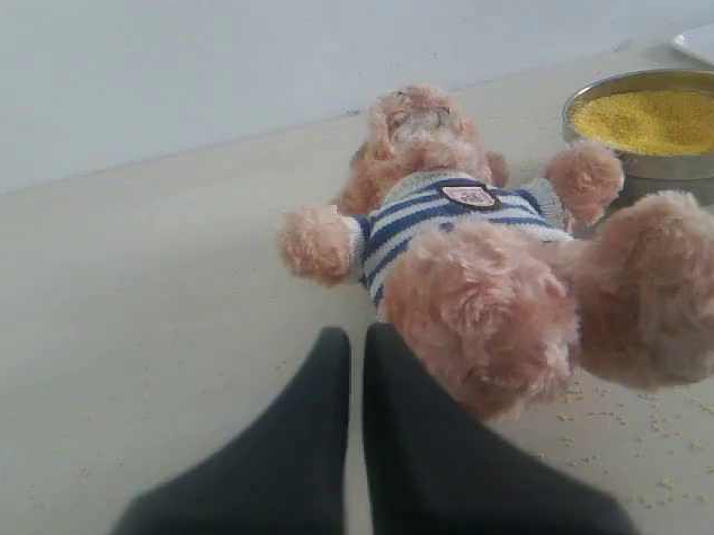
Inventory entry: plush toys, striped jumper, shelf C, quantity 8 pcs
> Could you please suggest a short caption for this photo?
Plush toy lying near yellow grains
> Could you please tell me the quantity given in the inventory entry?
8 pcs
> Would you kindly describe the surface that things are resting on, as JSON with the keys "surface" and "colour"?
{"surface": "flat tabletop", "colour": "off-white"}
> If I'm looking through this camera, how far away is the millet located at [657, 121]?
42.5 centimeters, roughly.
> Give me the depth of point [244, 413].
34.1 centimeters, roughly.
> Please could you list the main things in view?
Plush bear, round metal container, yellow grains, gripper fingers
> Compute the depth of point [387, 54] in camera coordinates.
That's 61.7 centimeters.
